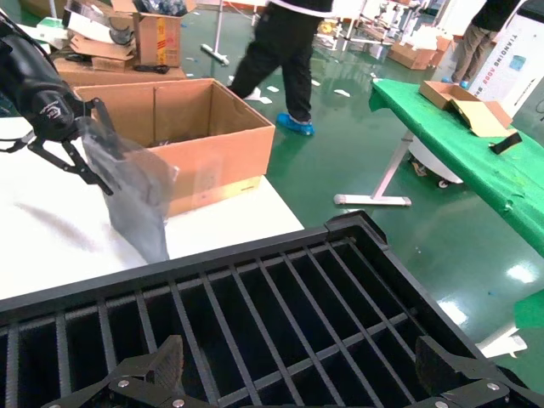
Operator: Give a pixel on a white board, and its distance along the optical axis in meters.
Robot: <509, 64>, 2.0 meters
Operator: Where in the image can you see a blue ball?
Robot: not in the image
